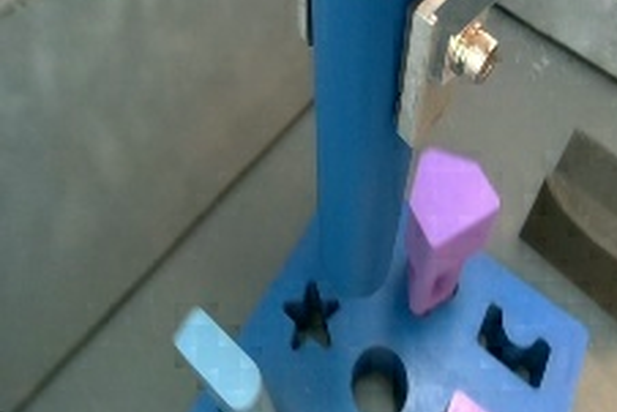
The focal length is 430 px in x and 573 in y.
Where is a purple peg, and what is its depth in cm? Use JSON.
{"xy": [446, 230], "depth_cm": 26.1}
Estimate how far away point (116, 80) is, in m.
0.40
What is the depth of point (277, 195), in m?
0.46
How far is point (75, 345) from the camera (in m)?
0.38
